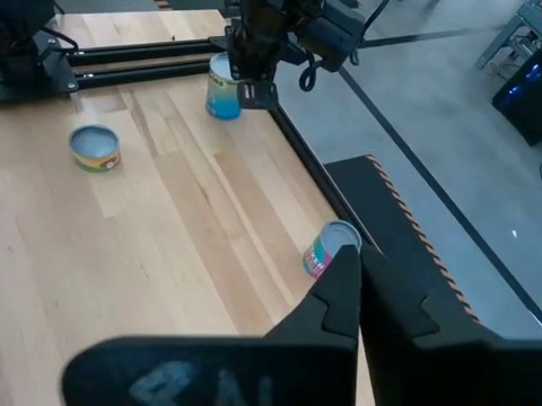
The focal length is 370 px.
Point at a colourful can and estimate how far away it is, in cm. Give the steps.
Pixel: (93, 139)
Edge pixels: (94, 125), (94, 171)
Span in pixels = 171 − 125 = 46 px
Actual span ≈ 7.0 cm
Depth = focal length × actual span / span in pixels = 370 × 7.0 / 46 = 56.3 cm
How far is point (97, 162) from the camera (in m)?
0.526
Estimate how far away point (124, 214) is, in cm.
52.3
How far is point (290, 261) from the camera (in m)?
0.573
